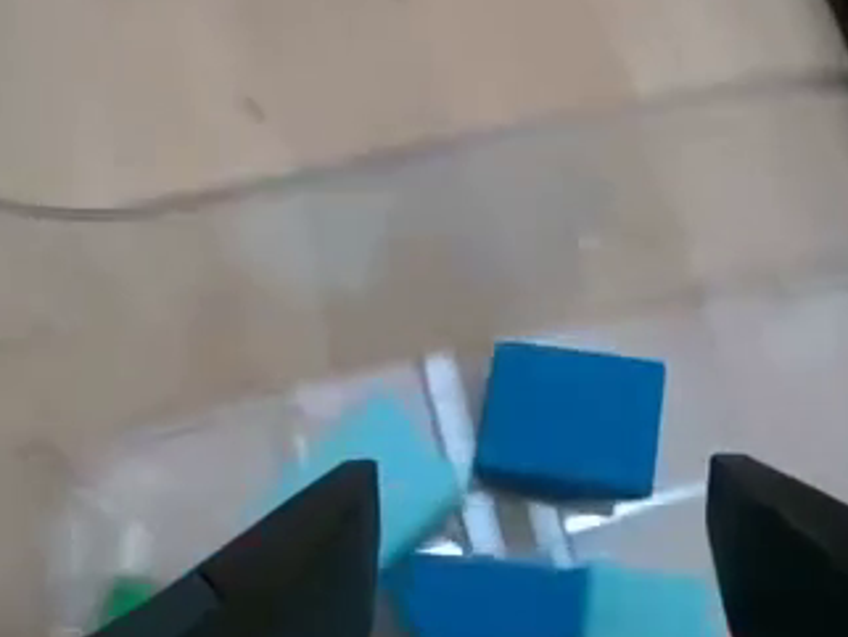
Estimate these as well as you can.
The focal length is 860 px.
> Is the small blue block at (571, 413) the wrong answer to 'which is more to the right in this image, the small blue block at (571, 413) or the light blue block at (373, 434)?'
no
> For a vector drawn from the small blue block at (571, 413) to the light blue block at (373, 434) in image coordinates, does its horizontal component point left or right?
left
